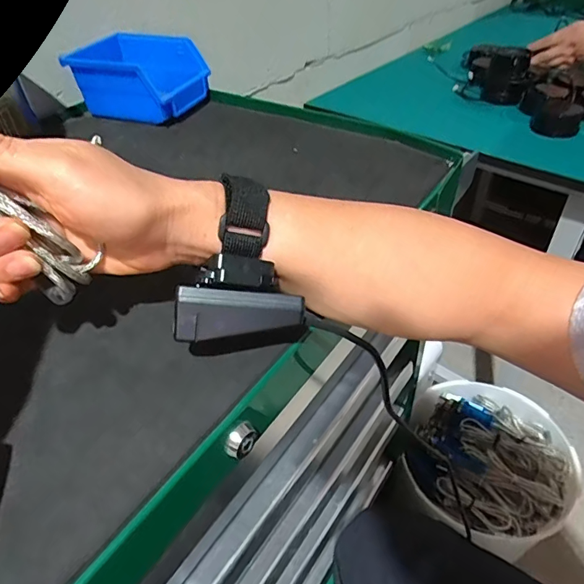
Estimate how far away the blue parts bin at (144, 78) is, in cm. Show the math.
Edge pixels: (59, 62), (210, 73)
Physical size: about 19.1 cm
Apparent size = sqrt((210 - 59)^2 + (73 - 62)^2) = 151 px
Focal length: about 460 px
Depth = focal length * physical size / apparent size = 460 * 19.1 / 151 = 58.2 cm
